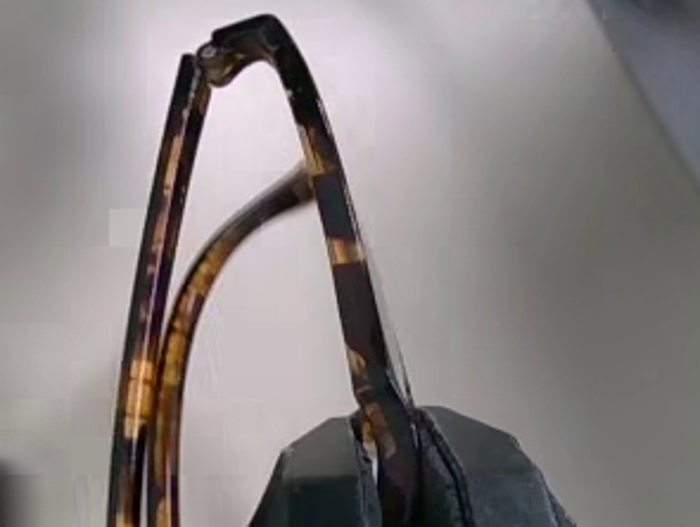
For pixel (523,84) versus pixel (535,407), closer to the camera is pixel (535,407).
Along the camera's viewing axis, pixel (46,115) is 0.22 m out.
The distance between the lens and pixel (499,511) is 0.07 m.
The camera sees pixel (570,34) at a depth of 0.28 m.
The distance from pixel (535,407) to pixel (523,84) is 0.10 m.
From the viewpoint of this photo, pixel (511,119) is 0.25 m away.
In the real scene, pixel (88,117) and pixel (499,511) are separated by 0.17 m, point to point.
